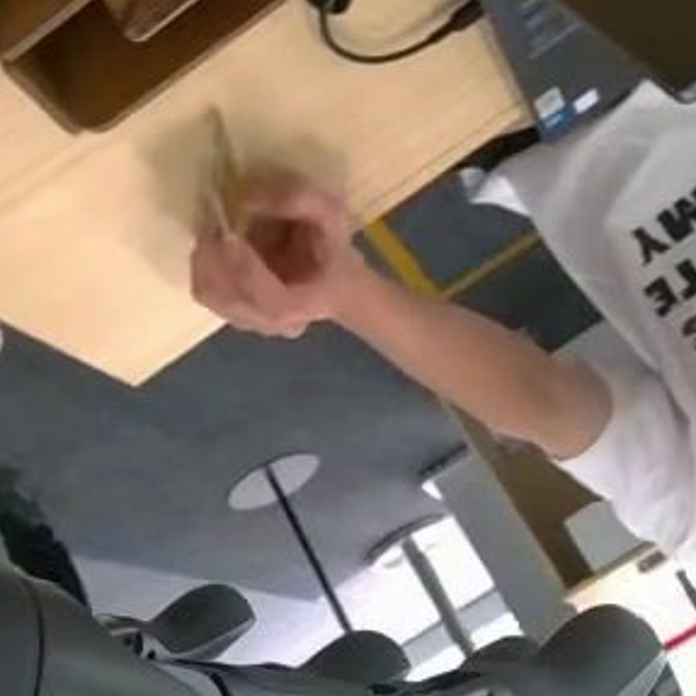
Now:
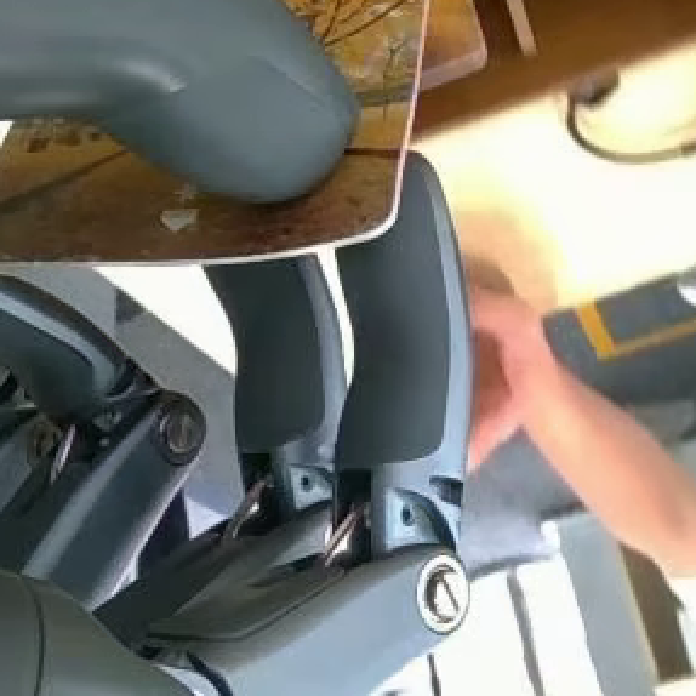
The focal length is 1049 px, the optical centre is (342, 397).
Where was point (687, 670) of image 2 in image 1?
[588, 573]
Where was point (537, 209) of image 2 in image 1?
[318, 125]
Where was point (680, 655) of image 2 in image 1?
[578, 561]
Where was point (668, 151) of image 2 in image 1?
[418, 45]
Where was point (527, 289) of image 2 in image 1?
[331, 208]
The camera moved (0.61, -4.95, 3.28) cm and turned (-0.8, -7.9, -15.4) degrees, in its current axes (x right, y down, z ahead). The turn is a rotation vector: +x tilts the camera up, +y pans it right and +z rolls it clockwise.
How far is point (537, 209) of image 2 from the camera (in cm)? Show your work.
Match in image 1: (318, 125)
Lens distortion: small
Without the rotation = (318, 125) rotated by (0.8, 7.9, 15.4) degrees = (538, 129)
Parallax in y = 129 − 209 = -80 px
Pixels from centre = 129 − 397 = -268 px
Depth = (focal length × move down − pixels from centre × move ahead) / parallax = (1049 × (-4.95) − (-268) × 3.28) / (-80) = (-5192.55 − (-879.04)) / (-80) = -4313.51 / (-80) = 53.9 cm
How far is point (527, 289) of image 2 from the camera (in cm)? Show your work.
Match in image 1: (331, 208)
Lens distortion: small
Without the rotation = (331, 208) rotated by (0.8, 7.9, 15.4) degrees = (528, 214)
Parallax in y = 214 − 289 = -75 px
Pixels from centre = 214 − 397 = -183 px
Depth = (focal length × move down − pixels from centre × move ahead) / parallax = (1049 × (-4.95) − (-183) × 3.28) / (-75) = (-5192.55 − (-600.24)) / (-75) = -4592.31 / (-75) = 61.2 cm
